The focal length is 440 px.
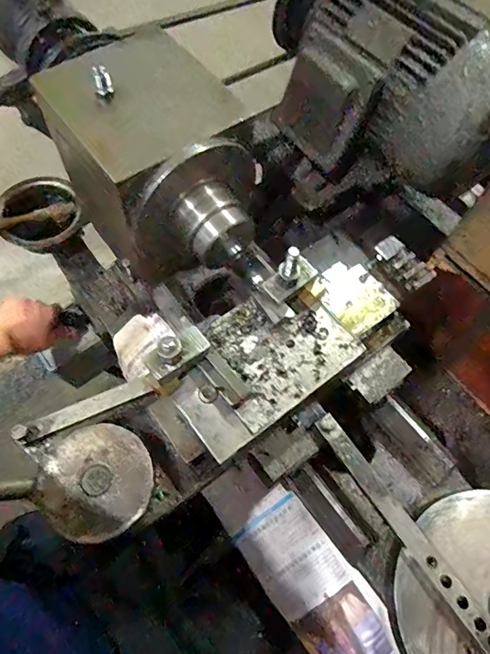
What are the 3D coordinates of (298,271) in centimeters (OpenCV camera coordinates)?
(4.7, -5.0, 39.3)

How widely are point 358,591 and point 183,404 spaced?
28.6 cm

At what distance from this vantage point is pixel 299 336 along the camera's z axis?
1.397ft

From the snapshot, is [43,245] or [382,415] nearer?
[382,415]

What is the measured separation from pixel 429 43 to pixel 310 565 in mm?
619

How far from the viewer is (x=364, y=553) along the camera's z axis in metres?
0.427

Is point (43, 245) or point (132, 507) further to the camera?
point (43, 245)

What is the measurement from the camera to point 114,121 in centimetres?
51.1

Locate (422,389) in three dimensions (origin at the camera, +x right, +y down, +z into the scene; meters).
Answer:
(0.240, 0.085, 0.600)

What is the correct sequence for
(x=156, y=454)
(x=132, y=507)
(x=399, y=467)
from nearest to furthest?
(x=132, y=507) < (x=156, y=454) < (x=399, y=467)

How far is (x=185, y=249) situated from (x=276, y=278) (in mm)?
104

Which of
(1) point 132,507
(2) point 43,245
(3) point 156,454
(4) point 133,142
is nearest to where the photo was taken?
(1) point 132,507

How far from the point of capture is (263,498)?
51.8 centimetres

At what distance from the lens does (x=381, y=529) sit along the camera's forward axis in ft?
1.430

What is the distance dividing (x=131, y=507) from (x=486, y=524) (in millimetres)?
321

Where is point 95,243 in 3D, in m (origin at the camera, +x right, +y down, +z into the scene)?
(-0.242, -0.134, 0.701)

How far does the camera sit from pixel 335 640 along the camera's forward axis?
463 mm

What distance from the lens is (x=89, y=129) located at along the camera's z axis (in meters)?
0.502

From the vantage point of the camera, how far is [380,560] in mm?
421

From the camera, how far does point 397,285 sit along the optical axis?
0.499 metres

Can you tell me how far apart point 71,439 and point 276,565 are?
0.273 meters

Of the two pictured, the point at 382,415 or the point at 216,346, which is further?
the point at 382,415

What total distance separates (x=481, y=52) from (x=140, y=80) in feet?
1.265
